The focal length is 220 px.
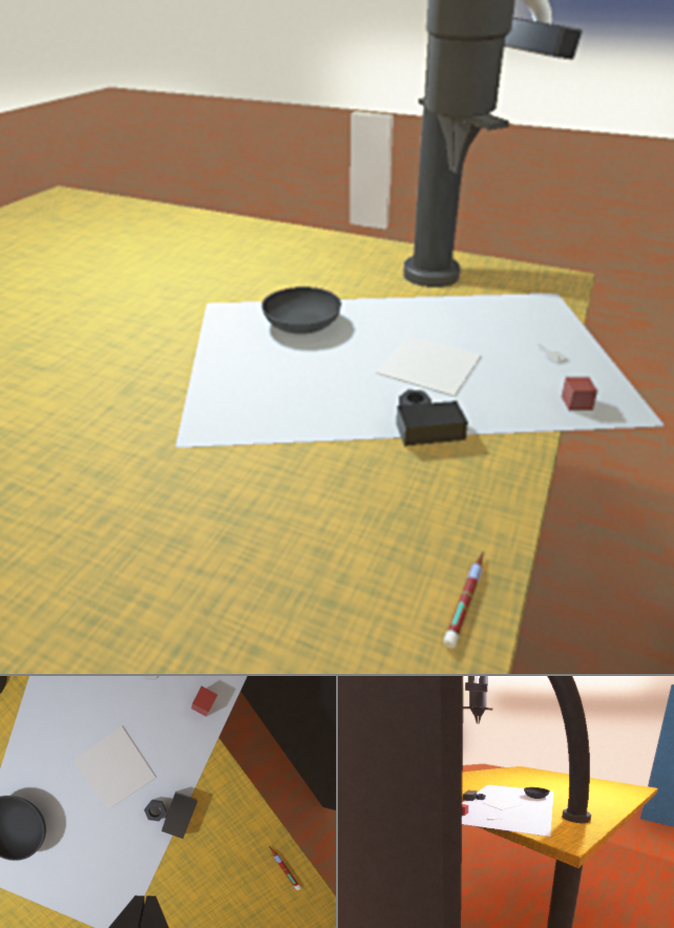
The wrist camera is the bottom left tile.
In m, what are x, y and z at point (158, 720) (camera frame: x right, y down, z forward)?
(-0.014, -0.132, 0.349)

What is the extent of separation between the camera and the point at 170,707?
13.59 inches

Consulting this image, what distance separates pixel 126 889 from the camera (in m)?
0.40

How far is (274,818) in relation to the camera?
0.37 metres

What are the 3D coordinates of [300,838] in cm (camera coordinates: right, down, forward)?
(63.5, 17.4, 103.3)

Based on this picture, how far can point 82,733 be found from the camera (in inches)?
14.02

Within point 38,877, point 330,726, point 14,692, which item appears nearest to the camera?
point 14,692

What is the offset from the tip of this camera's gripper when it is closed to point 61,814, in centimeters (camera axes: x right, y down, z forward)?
(-17.5, -2.3, 27.9)

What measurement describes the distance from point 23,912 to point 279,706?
94.5cm

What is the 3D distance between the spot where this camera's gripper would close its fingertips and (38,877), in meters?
0.39

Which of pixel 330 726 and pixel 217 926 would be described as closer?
pixel 217 926

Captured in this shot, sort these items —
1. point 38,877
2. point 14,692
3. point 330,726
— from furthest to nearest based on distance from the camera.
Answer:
point 330,726
point 38,877
point 14,692

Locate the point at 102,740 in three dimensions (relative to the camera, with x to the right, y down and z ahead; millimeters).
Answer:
(-108, -102, 354)

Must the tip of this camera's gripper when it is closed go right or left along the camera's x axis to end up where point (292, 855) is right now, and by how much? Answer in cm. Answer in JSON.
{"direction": "right", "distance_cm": 22.7}

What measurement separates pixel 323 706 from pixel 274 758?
0.39m

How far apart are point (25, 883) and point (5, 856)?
0.07m

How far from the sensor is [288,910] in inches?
15.38

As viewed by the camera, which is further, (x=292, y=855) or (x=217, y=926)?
(x=217, y=926)

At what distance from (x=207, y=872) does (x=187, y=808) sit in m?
0.13

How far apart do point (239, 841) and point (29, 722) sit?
40.7cm

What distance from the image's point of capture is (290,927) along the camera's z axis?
0.40 metres

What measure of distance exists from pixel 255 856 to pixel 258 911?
105 mm

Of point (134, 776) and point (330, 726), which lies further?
point (330, 726)

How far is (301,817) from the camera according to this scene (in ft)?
3.34

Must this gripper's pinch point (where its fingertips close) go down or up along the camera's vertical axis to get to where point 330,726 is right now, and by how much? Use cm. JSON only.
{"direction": "up", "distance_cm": 26.5}

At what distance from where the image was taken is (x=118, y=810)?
0.37 m

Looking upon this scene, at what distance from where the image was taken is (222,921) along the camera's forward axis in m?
0.40
